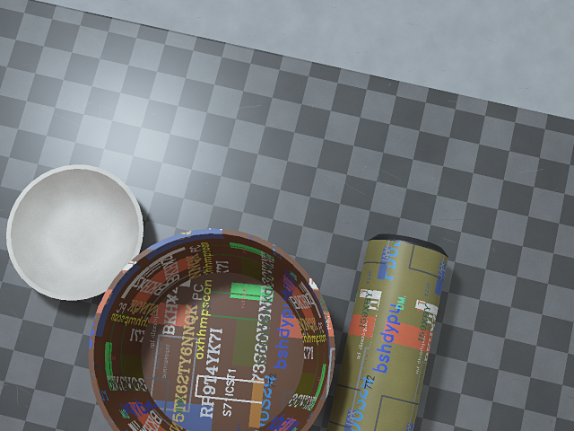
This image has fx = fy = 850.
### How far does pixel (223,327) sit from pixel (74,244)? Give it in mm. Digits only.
118

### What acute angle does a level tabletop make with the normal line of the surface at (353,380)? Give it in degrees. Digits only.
48

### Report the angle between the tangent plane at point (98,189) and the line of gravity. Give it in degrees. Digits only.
43

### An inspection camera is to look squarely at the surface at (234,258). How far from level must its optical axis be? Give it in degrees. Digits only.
19

